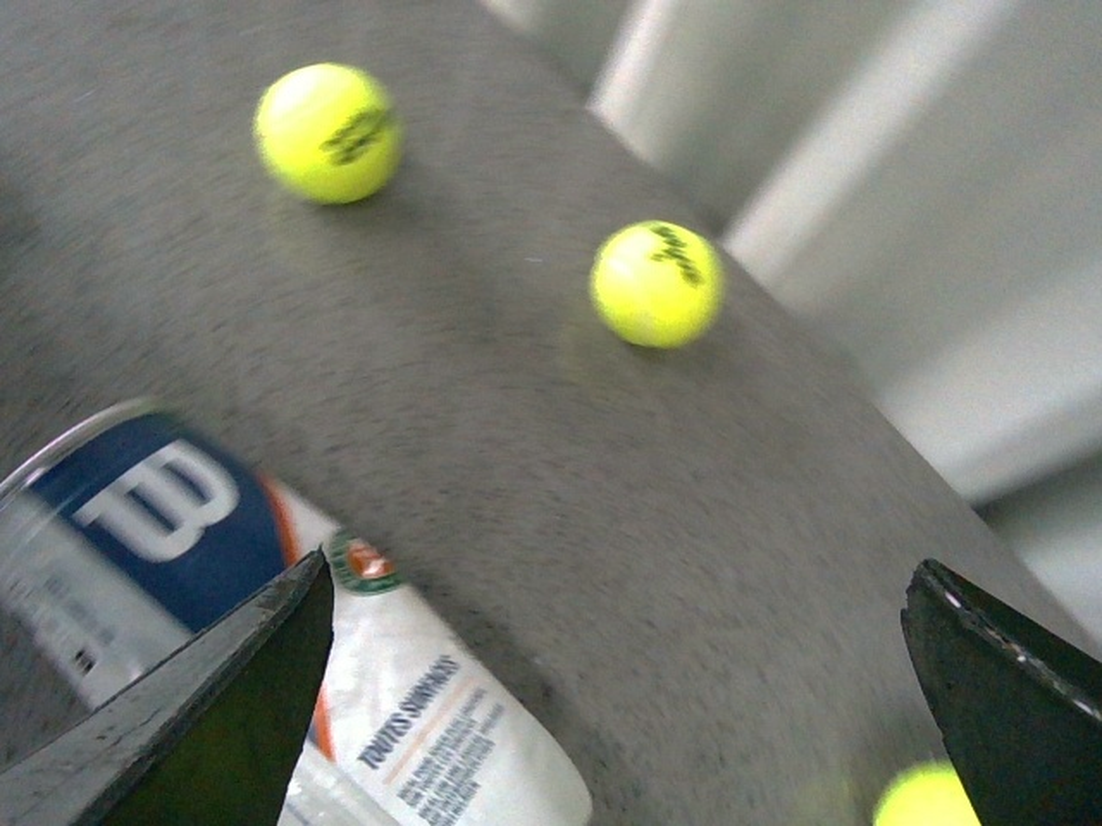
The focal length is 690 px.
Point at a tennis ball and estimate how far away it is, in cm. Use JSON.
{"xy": [328, 133], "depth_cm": 33.2}
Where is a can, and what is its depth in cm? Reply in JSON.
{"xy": [140, 532], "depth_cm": 21.1}
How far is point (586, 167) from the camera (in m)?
0.470
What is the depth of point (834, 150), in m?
0.384
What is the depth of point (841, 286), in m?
0.453
